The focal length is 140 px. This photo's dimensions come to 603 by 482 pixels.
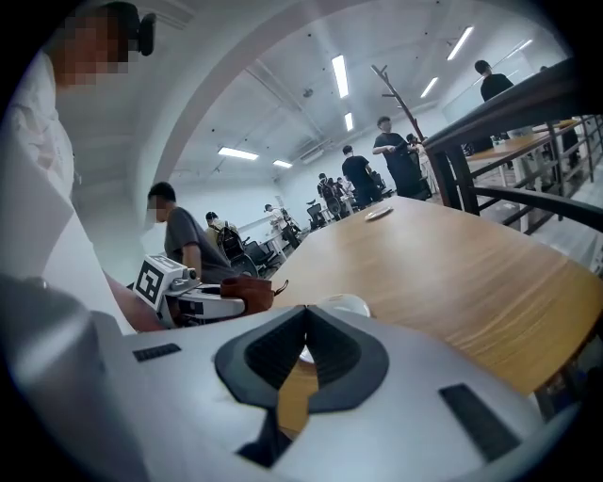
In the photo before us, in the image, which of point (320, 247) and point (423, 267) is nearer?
point (423, 267)

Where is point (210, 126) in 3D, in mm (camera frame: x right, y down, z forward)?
(-1967, -2388, 2218)

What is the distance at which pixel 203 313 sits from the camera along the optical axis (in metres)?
0.169

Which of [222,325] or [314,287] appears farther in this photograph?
[314,287]

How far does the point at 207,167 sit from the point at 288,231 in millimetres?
3013

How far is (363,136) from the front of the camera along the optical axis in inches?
182.81

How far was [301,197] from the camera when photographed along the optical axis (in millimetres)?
5570

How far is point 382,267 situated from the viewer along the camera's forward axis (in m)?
0.336

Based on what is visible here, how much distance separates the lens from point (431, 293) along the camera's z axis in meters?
0.188

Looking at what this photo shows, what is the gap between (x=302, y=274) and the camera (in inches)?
21.82

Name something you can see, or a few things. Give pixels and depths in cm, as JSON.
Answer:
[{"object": "plate", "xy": [345, 304], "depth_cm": 27.6}]

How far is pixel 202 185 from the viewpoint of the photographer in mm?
3343

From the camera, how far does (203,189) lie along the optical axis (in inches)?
131.67

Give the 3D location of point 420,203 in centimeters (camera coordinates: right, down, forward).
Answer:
(57.9, -17.6, 57.8)

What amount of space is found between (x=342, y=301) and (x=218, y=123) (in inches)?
148.44

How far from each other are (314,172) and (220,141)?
3.630 meters

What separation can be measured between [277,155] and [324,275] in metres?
5.553

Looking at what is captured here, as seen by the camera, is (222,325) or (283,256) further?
(283,256)
